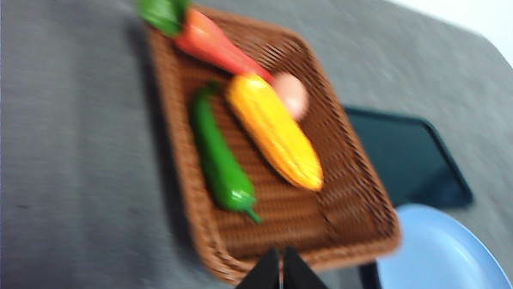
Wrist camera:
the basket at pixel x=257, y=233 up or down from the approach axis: down
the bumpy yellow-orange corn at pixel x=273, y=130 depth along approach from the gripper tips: 25.2cm
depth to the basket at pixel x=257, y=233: 34.9cm
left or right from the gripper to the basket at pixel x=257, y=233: left
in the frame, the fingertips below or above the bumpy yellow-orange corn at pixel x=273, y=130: below
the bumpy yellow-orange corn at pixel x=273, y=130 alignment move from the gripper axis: left: 0.9cm, then down: 2.8cm
